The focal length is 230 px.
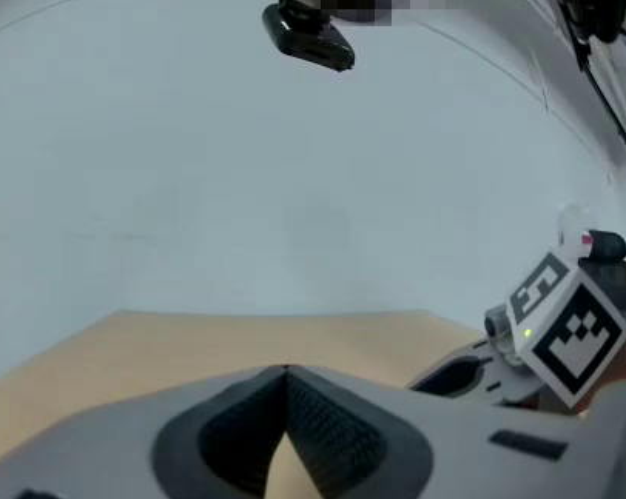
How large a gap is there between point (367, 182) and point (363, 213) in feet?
0.34

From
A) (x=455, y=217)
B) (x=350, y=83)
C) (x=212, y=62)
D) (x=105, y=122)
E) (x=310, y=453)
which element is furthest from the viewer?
(x=455, y=217)

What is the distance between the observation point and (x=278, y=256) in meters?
0.67

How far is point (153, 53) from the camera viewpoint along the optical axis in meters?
0.50

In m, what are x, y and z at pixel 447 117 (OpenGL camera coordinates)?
(0.585, 0.558, -0.870)

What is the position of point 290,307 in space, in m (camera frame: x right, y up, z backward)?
(-0.066, -0.175, -0.686)

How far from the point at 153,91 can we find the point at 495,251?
1.51 m

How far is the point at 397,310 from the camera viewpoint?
0.81 m

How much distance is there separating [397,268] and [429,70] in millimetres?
875

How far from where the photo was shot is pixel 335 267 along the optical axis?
2.378 feet

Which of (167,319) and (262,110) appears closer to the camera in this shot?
(167,319)

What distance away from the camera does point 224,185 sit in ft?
1.99

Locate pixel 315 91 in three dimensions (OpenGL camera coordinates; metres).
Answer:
(0.018, 0.511, -0.676)

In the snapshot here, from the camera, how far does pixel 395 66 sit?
0.78 meters

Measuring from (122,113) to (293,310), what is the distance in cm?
78.8

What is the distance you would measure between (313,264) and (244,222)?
0.24 m

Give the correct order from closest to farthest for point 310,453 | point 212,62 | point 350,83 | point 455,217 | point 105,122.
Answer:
point 310,453
point 105,122
point 212,62
point 350,83
point 455,217

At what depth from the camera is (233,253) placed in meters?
0.62

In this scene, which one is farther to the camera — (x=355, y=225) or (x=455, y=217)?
(x=455, y=217)

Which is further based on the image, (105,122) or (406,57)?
(406,57)

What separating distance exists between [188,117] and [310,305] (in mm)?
668

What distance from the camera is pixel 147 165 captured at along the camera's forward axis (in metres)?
0.53

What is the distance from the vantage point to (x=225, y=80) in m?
0.58
